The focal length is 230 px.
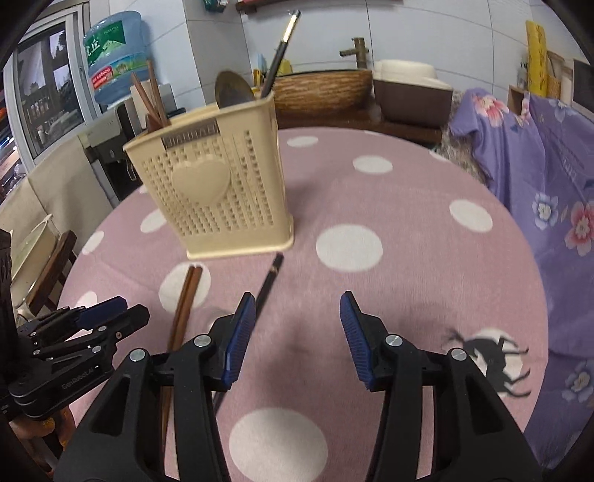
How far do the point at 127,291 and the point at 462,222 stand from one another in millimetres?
439

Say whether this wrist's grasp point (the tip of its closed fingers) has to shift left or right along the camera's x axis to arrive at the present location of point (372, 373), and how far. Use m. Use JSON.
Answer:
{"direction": "right", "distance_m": 0.025}

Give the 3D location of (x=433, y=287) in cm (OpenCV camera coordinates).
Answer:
(12.7, 4.5, 18.4)

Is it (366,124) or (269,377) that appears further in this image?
(366,124)

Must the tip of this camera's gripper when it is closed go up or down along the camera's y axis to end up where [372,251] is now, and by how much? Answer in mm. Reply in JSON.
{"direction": "up", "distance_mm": 24}

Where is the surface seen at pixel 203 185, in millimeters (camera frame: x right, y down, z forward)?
(-82, -47, 185)

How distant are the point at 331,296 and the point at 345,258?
46 millimetres

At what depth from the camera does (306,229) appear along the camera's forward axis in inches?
10.44

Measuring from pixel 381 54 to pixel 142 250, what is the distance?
1.084m

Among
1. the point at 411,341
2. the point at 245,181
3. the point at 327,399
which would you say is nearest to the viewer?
the point at 327,399

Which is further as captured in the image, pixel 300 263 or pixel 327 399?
pixel 300 263

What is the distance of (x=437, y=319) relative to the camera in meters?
0.161

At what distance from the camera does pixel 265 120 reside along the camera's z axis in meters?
0.151

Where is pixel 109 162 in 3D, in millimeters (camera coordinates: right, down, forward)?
(-776, -317, 661)

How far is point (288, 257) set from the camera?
238 mm

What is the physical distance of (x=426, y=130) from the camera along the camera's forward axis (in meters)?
0.496

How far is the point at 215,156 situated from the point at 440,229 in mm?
253

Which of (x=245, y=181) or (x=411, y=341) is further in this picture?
(x=245, y=181)

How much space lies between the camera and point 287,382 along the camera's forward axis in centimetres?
14.6

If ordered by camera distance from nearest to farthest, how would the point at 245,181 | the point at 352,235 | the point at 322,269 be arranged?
1. the point at 245,181
2. the point at 322,269
3. the point at 352,235

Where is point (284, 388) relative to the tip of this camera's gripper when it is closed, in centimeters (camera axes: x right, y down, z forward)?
(-1.1, 7.4, 1.4)

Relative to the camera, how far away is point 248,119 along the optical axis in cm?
14.6

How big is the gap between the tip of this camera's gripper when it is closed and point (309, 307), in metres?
0.067

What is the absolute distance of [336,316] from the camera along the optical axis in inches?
7.17

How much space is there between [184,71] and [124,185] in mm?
543

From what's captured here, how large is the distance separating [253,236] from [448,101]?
1.949ft

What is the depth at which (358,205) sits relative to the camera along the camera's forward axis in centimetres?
28.6
